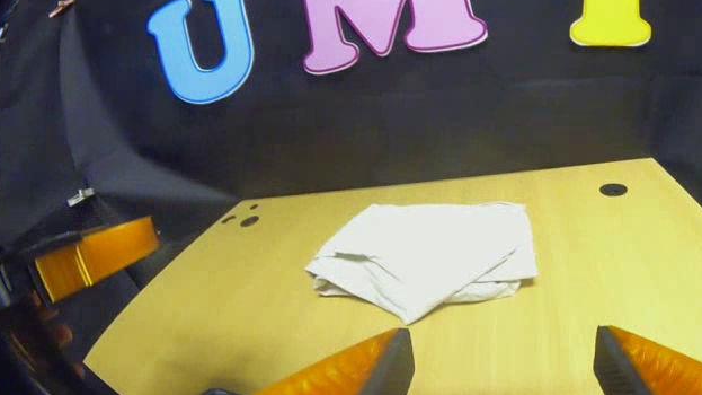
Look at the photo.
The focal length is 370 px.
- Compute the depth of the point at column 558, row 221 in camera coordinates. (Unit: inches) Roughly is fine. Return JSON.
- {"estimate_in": 21}
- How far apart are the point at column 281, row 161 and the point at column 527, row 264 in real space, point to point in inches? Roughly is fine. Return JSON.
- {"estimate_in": 26}
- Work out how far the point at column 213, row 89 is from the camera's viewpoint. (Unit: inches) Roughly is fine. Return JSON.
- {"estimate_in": 32}
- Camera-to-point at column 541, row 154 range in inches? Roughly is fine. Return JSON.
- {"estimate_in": 27}
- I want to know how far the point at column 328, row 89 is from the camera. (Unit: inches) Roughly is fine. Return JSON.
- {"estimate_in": 29}
